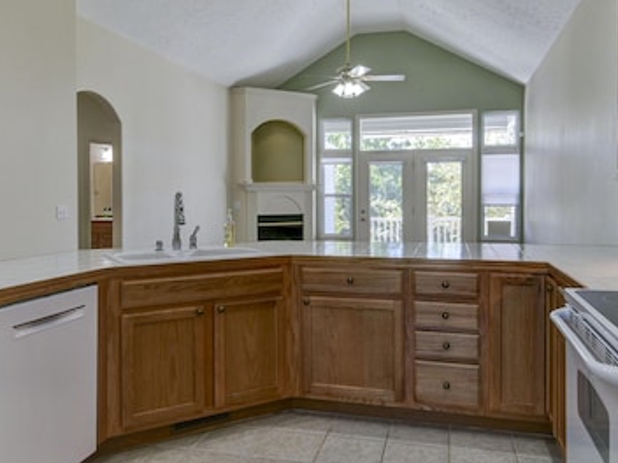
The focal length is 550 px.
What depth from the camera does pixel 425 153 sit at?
27.7ft

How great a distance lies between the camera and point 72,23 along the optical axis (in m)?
4.01

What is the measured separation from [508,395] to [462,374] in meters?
0.23

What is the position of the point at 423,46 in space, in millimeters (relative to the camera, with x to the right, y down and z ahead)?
(1754, -2838, 8261)

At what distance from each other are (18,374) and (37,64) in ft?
8.30

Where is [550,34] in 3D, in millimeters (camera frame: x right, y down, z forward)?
(2251, -1849, 5066)

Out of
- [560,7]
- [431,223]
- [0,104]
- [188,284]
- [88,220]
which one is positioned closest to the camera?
[188,284]

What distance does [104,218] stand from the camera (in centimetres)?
715

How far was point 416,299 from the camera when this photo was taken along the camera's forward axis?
9.37 feet

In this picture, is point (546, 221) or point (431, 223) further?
point (431, 223)

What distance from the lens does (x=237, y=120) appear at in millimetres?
8079

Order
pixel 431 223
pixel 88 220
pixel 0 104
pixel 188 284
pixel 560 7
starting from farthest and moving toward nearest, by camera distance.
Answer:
pixel 431 223, pixel 88 220, pixel 560 7, pixel 0 104, pixel 188 284

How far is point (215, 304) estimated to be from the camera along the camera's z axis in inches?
109

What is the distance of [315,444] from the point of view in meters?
2.75

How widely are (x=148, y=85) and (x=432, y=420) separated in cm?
460

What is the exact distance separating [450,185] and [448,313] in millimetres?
5890

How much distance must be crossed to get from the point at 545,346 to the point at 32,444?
2.27 metres

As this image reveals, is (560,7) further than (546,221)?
No

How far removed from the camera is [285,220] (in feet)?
27.4

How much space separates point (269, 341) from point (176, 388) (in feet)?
1.76

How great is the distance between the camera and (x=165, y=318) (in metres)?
2.63

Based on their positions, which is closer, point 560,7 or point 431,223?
point 560,7

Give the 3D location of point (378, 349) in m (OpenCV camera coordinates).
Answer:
(0.36, 0.62, 2.92)
